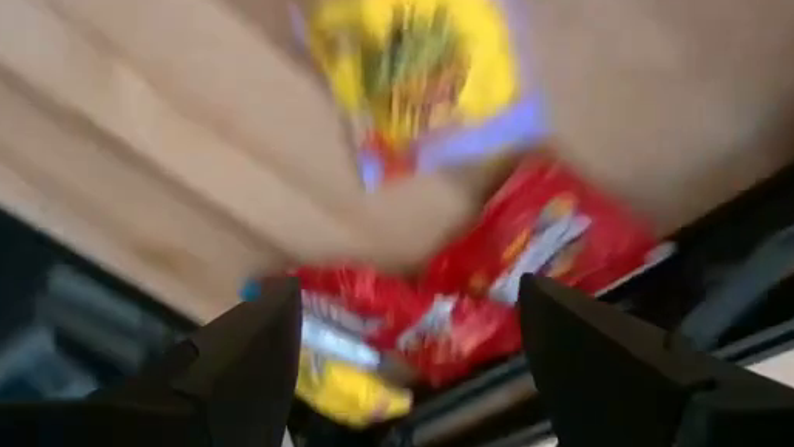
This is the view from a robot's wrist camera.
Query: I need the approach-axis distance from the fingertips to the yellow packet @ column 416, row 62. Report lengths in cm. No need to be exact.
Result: 9 cm
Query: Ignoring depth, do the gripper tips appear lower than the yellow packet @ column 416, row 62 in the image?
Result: yes
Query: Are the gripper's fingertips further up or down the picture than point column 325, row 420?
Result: up
